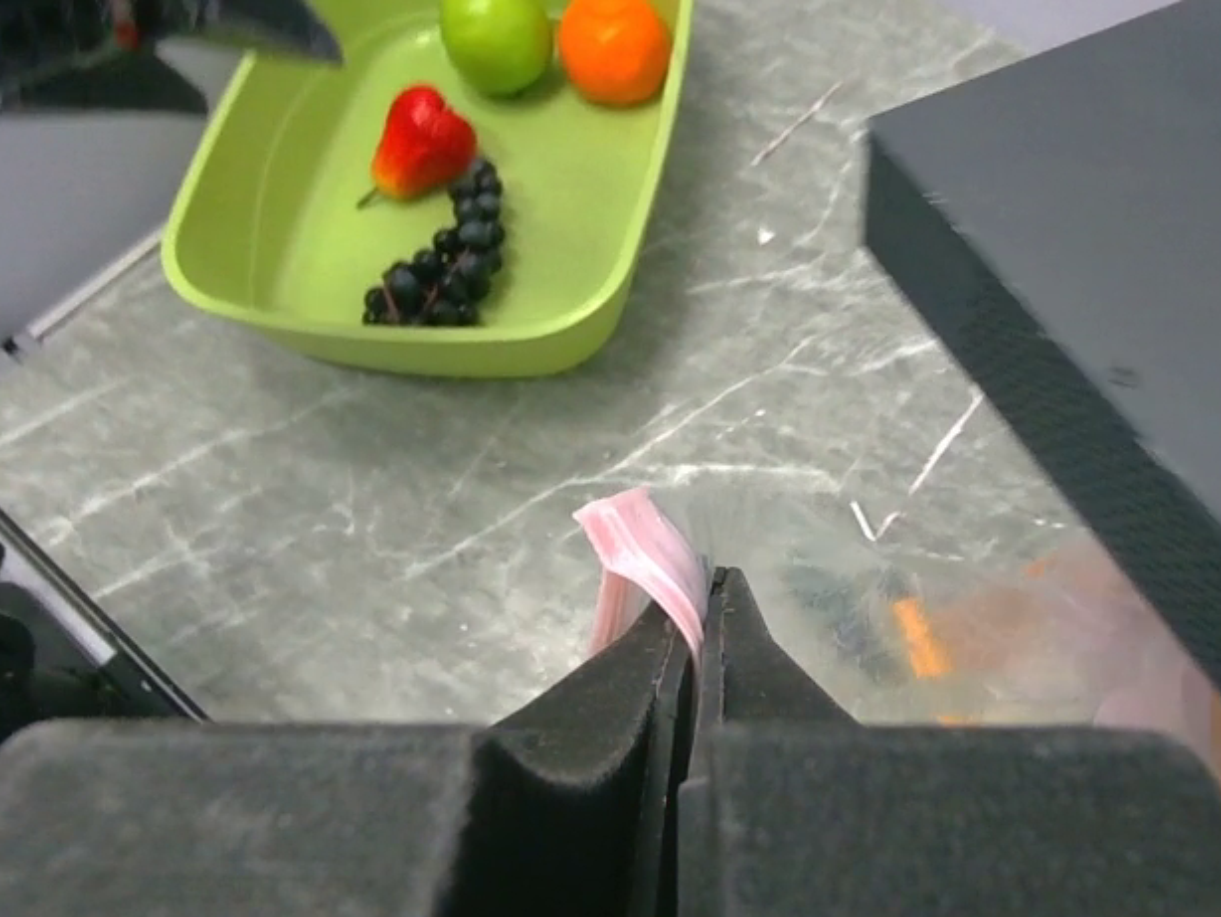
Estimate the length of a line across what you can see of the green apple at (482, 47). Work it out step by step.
Physical span ≈ 7.2 cm
Endpoints: (446, 47), (551, 47)
Apparent span = 551 - 446 = 105 px
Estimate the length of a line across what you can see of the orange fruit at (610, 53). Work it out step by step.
Physical span ≈ 7.8 cm
Endpoints: (559, 53), (671, 53)
Apparent span = 671 - 559 = 112 px
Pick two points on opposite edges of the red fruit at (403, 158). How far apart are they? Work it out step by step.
Physical span ≈ 7.2 cm
Endpoints: (377, 184), (453, 112)
Apparent span = √((453 - 377)² + (184 - 112)²) = 105 px
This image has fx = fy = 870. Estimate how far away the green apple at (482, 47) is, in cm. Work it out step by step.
Depth = focal length · physical span / apparent span = 870 · 7.2 / 105 = 59.7 cm
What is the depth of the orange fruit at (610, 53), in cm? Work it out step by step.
Depth = focal length · physical span / apparent span = 870 · 7.8 / 112 = 60.6 cm
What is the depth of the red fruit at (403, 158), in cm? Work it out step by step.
Depth = focal length · physical span / apparent span = 870 · 7.2 / 105 = 59.7 cm
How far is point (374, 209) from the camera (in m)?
0.594
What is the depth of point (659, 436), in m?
0.518
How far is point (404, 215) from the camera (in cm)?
59.1
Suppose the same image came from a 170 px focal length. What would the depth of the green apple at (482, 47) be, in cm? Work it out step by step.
Depth = focal length · physical span / apparent span = 170 · 7.2 / 105 = 11.7 cm
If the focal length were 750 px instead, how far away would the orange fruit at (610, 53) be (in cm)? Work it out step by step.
Depth = focal length · physical span / apparent span = 750 · 7.8 / 112 = 52.2 cm
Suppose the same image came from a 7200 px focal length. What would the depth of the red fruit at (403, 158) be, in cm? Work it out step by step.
Depth = focal length · physical span / apparent span = 7200 · 7.2 / 105 = 493.7 cm
